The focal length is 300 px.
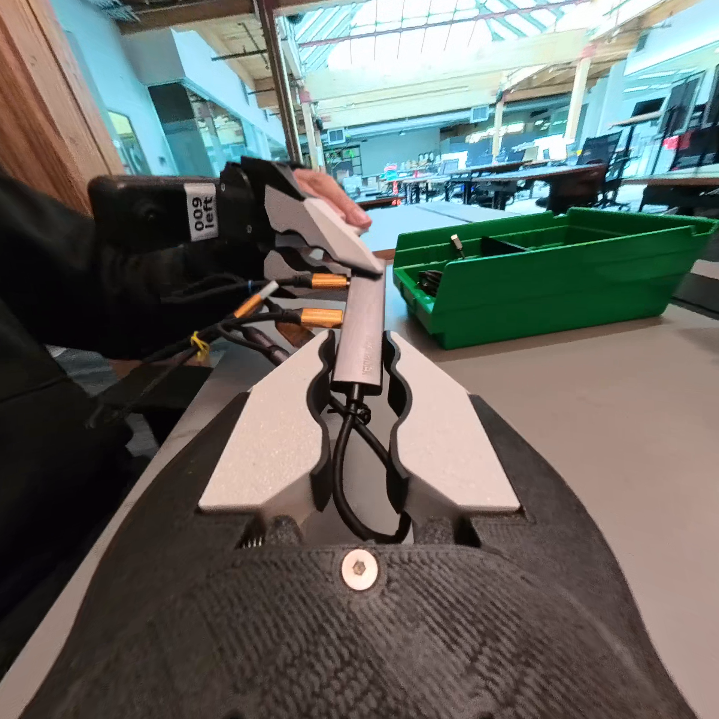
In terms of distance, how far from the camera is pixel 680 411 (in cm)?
23.0

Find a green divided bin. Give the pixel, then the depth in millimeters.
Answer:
(545, 296), 319 millimeters

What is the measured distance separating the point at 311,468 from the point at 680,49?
7.986m

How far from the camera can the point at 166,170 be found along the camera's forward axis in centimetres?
436.4

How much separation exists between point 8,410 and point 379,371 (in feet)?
0.959

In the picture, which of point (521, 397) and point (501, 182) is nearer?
point (521, 397)

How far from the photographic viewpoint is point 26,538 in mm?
226

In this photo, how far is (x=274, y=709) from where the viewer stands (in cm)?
3.7

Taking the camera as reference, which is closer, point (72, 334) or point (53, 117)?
point (72, 334)

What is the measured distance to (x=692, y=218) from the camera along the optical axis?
0.319 meters

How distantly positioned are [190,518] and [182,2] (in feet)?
19.690

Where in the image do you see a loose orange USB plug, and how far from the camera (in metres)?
(255, 299), 0.166 metres

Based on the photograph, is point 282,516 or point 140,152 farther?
point 140,152

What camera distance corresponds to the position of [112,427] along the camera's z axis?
0.305 metres

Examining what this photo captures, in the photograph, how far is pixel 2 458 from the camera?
21.7 cm

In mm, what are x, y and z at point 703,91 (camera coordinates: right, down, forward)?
(2176, -1692, 1908)

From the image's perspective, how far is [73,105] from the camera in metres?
0.616

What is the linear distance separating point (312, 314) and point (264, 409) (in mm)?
74

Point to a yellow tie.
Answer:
(198,344)

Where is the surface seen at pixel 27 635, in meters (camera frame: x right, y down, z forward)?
(-0.228, 0.189, 0.207)

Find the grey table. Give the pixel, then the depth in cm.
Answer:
(583, 408), 24.4 cm

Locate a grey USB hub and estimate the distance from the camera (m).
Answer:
(363, 311), 0.153 m
